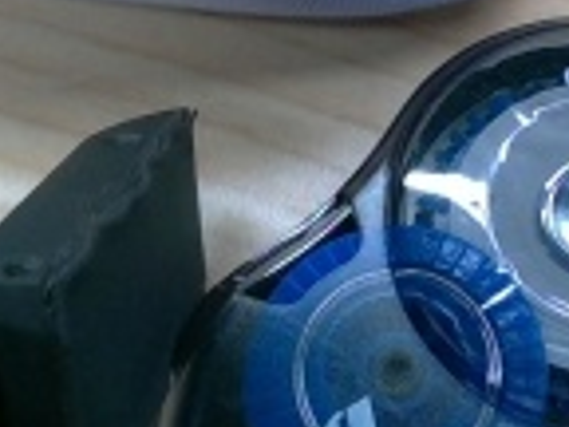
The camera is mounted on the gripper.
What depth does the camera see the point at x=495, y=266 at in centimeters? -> The depth is 7.9 cm.
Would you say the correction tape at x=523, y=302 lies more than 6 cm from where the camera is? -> Yes.
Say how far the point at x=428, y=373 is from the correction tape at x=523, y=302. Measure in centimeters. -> ~1.1 cm
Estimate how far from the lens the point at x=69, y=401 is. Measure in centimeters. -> About 6.7 cm.
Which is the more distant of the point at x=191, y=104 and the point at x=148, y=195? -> The point at x=191, y=104 is the more distant one.
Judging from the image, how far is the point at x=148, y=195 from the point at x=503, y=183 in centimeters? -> Close to 3.3 cm.
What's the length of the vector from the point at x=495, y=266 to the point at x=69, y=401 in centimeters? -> About 3.8 cm.
